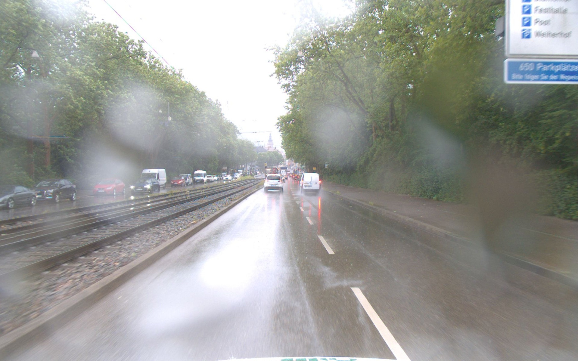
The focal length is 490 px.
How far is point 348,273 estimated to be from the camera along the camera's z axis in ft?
24.9

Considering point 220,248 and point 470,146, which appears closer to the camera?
point 220,248

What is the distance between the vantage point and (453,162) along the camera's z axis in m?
26.8

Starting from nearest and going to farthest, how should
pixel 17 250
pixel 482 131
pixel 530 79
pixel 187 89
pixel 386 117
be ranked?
1. pixel 17 250
2. pixel 530 79
3. pixel 482 131
4. pixel 386 117
5. pixel 187 89

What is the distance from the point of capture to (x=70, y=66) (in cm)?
3739

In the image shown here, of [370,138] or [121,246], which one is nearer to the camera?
[121,246]

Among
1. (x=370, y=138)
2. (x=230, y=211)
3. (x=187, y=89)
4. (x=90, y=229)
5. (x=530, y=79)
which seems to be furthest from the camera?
(x=187, y=89)

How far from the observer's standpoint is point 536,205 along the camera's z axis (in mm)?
16343

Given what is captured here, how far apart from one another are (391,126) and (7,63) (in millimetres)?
29096

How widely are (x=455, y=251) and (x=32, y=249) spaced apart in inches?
344

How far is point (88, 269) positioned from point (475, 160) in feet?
60.2

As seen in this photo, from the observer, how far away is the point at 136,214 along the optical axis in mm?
17055

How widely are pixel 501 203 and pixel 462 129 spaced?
4048 millimetres

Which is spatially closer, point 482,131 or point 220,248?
point 220,248

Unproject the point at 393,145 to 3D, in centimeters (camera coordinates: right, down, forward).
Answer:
(724, -223, 3550)

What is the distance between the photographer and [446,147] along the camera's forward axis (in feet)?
91.7

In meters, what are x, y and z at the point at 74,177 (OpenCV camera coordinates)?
(-21.71, 0.04, 48.23)

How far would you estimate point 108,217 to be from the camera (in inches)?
640

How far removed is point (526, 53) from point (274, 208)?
35.6m

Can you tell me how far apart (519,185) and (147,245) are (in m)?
13.6

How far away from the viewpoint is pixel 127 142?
72.4 meters

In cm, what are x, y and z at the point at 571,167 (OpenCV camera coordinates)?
(804, -29, 1407)

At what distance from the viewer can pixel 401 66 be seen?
2520 centimetres
